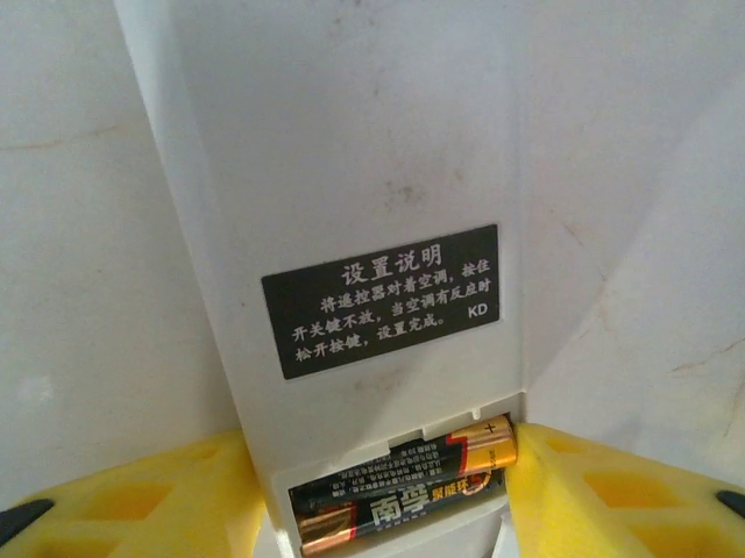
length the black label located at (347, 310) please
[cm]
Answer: ~3.7 cm
